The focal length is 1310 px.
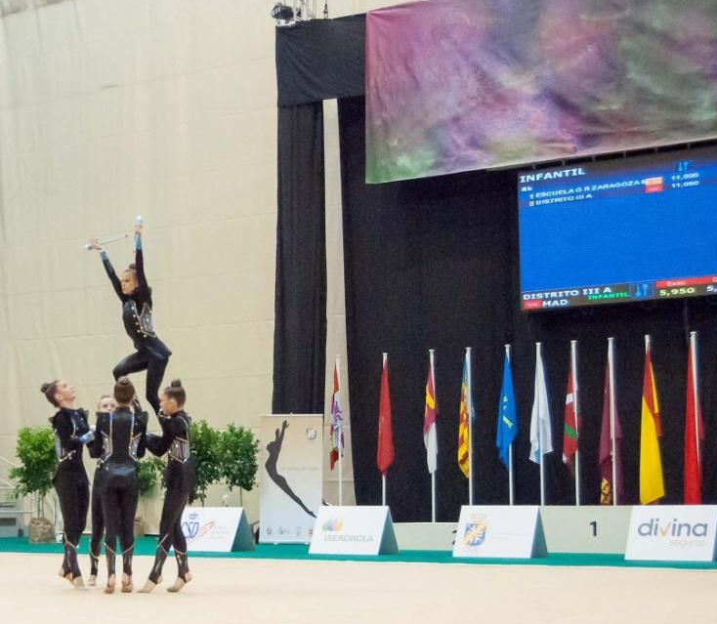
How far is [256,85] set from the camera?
58.2 feet

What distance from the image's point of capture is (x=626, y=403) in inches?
569

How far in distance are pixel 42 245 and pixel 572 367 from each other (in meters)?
9.07

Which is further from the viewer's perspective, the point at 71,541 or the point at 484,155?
the point at 484,155

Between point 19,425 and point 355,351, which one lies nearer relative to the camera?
point 355,351

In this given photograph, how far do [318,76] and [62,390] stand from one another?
26.1 ft

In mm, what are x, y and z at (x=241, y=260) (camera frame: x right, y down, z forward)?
(-1580, -701, 17725)

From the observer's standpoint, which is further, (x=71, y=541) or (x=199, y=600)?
(x=71, y=541)

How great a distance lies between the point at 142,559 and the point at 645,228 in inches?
242

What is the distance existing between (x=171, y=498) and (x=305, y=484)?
707cm

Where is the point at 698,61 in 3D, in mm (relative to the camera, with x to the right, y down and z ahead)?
(3454, -2547, 13349)

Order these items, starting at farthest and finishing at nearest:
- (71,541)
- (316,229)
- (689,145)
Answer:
(316,229)
(689,145)
(71,541)

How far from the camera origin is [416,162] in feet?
49.4

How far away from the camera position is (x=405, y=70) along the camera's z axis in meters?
15.2

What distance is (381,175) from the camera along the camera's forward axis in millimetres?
15234

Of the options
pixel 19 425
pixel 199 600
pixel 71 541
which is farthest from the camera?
pixel 19 425

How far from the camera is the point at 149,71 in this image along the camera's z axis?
737 inches

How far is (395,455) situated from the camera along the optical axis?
1570cm

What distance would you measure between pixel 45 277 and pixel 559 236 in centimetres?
860

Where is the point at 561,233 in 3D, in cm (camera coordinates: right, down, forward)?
(220, -85, 1428)

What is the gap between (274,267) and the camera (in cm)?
1731

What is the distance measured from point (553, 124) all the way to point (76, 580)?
7706 mm

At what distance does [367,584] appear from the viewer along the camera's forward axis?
8762 millimetres
